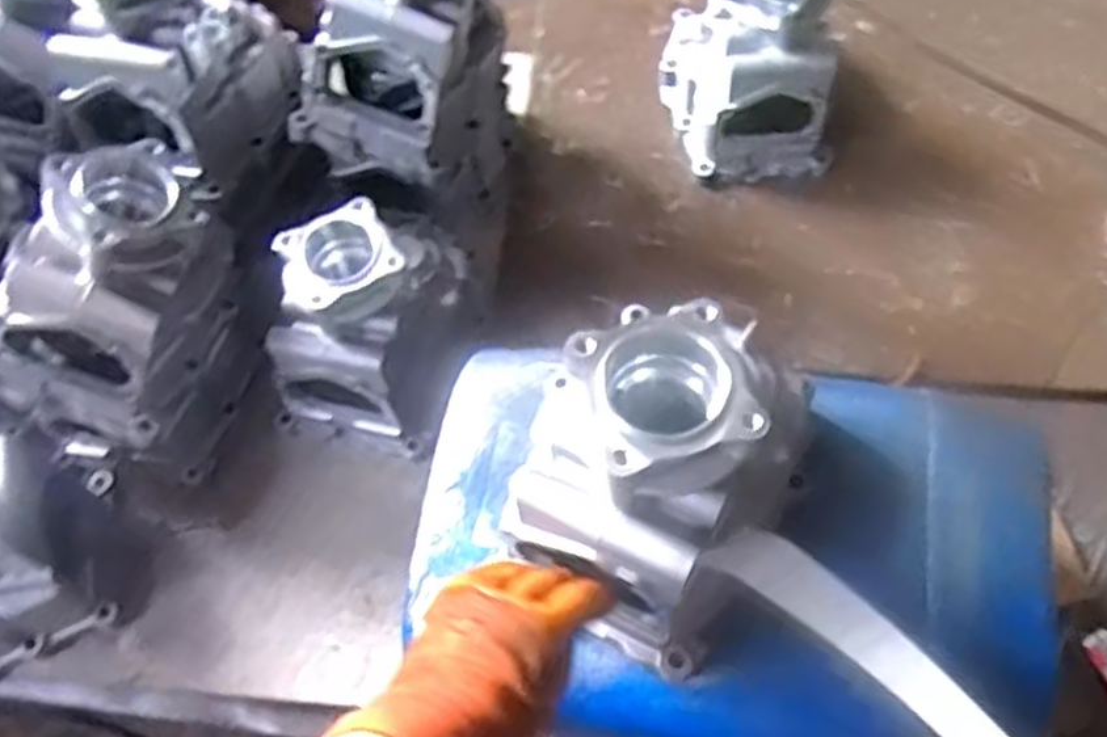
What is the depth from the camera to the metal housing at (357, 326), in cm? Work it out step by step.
Edges: (365, 196), (365, 436)
Real size across the view ~ 22.6 cm
Size in pixels = 436 - 196 = 240 px
Focal length ~ 980 px
Distance = focal length * real size / size in pixels = 980 * 22.6 / 240 = 92.3 cm
